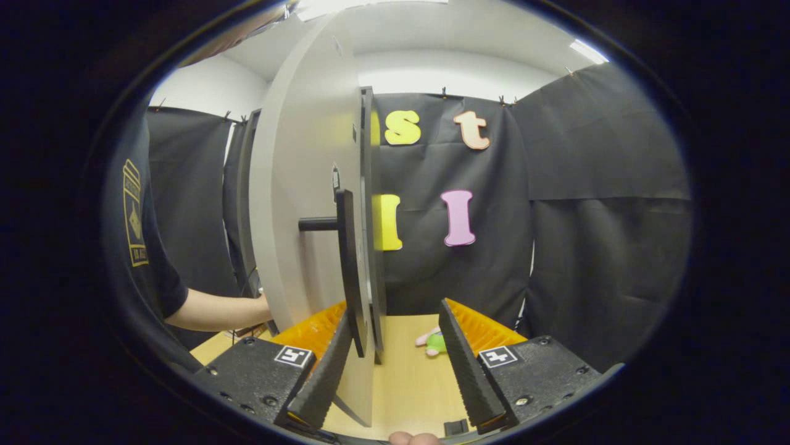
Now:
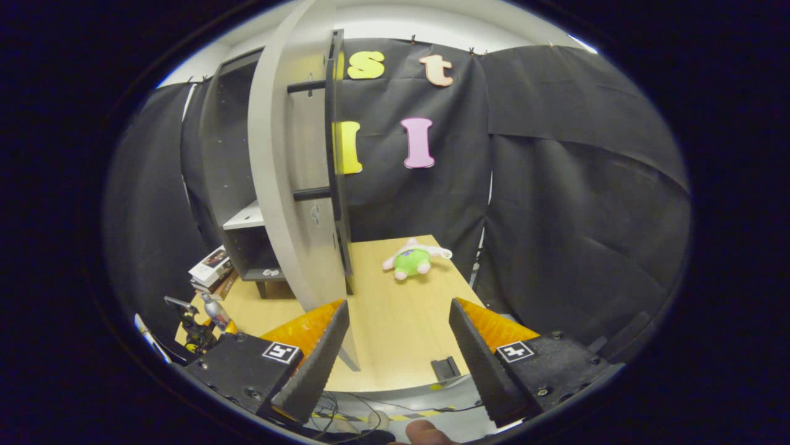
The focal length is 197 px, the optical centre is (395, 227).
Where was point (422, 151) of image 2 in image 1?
[463, 227]
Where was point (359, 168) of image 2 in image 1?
[399, 245]
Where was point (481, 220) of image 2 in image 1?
[522, 292]
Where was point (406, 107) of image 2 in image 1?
[445, 177]
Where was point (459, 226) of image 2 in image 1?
[499, 299]
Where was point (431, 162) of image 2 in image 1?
[471, 238]
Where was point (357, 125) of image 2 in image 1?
[397, 198]
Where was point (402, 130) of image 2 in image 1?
[442, 205]
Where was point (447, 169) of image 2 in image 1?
[489, 244]
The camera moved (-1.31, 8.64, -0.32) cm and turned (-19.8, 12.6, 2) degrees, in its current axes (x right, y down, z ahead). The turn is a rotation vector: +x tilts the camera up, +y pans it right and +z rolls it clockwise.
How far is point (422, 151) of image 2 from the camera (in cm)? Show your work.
In image 1: (463, 227)
Lens distortion: too large to triangulate
Depth by eye ≈ 89.6 cm
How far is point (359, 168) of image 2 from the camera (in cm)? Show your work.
In image 1: (399, 245)
Lens distortion: too large to triangulate
Depth by eye ≈ 88.8 cm
